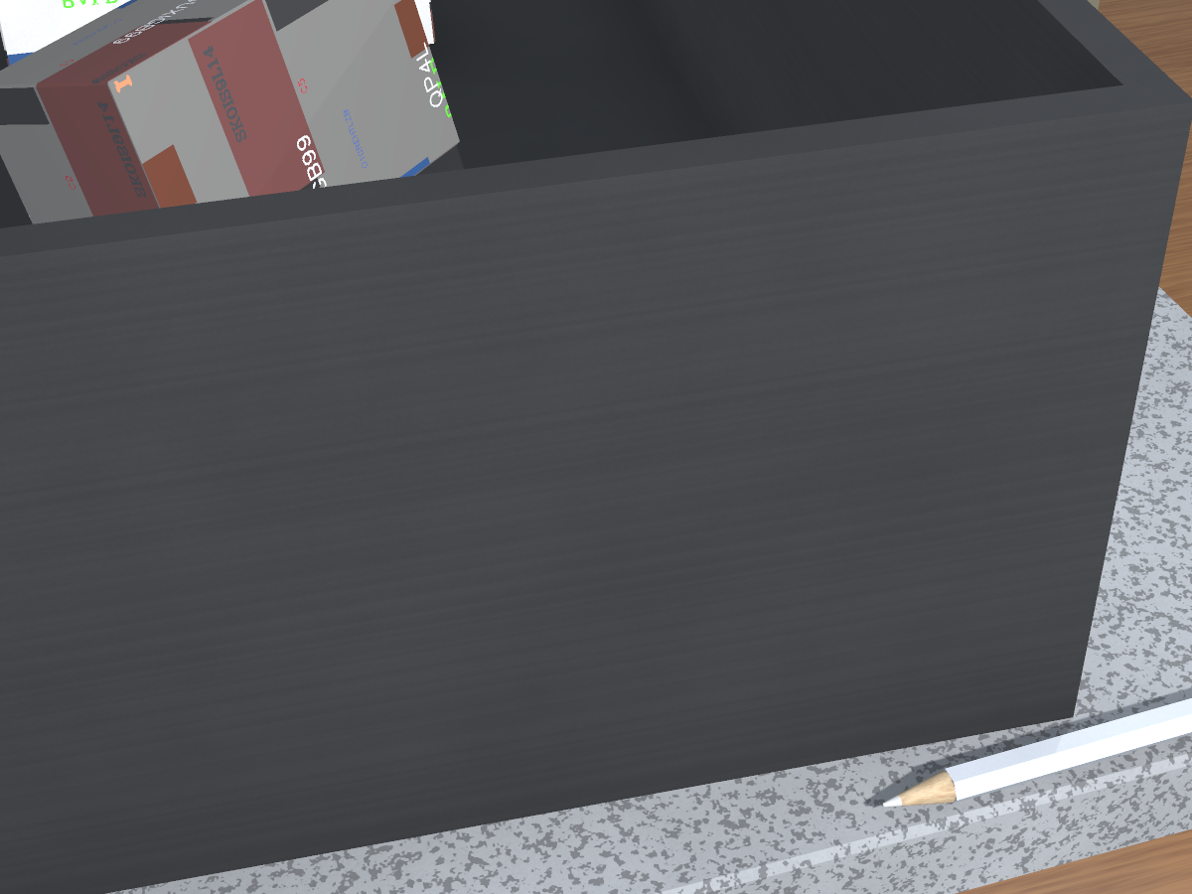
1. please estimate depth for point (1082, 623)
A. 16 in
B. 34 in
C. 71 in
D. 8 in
A.
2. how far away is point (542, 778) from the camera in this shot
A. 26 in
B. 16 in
B.
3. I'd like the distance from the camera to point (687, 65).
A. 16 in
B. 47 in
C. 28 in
C.
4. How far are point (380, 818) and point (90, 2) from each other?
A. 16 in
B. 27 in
A.
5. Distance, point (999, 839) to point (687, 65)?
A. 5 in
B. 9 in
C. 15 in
C.
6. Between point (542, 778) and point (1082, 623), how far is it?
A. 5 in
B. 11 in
A.
